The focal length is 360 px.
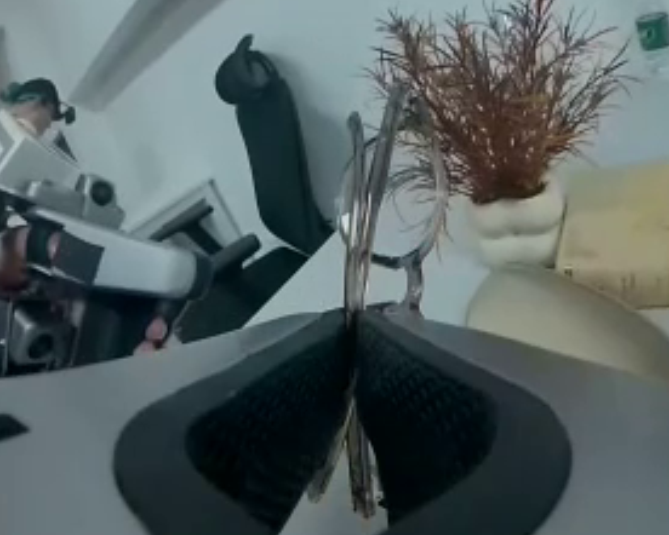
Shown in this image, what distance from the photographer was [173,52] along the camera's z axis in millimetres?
1209

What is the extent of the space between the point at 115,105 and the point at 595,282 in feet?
7.523

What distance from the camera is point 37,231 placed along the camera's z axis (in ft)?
0.595

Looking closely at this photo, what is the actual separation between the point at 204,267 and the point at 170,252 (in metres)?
0.019

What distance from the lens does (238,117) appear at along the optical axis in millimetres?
1146

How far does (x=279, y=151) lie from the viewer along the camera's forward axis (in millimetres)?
948

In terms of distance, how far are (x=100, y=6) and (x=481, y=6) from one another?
142.3 centimetres

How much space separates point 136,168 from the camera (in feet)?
6.761

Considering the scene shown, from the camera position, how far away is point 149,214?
1.432 metres

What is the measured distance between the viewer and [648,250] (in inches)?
8.90

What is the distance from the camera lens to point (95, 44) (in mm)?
1235

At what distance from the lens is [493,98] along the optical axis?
0.239 meters

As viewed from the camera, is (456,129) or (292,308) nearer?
(456,129)

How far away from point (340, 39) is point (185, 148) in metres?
1.057

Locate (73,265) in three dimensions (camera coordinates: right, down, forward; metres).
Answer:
(-0.135, 0.007, 0.176)

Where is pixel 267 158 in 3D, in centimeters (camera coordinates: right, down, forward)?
(-20.3, -31.6, 105.2)

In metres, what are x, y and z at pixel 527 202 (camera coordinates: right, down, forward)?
(0.168, -0.049, 0.294)

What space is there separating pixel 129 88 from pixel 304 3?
1.270m

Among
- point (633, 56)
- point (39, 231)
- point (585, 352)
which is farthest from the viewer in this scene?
point (633, 56)

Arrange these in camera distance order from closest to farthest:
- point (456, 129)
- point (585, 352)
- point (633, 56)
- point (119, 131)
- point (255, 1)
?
point (585, 352) → point (456, 129) → point (633, 56) → point (255, 1) → point (119, 131)

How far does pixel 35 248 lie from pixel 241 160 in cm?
128.6

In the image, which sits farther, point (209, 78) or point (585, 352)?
point (209, 78)

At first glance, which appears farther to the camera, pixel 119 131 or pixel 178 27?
pixel 119 131
